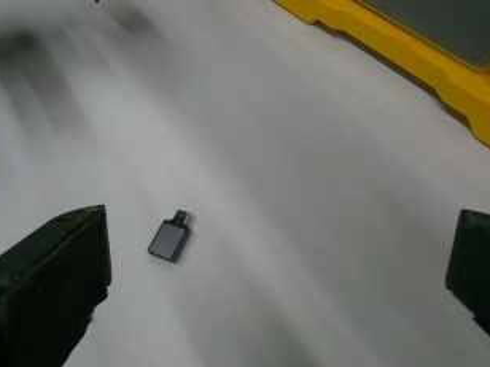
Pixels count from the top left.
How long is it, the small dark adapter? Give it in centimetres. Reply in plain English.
3cm end to end.
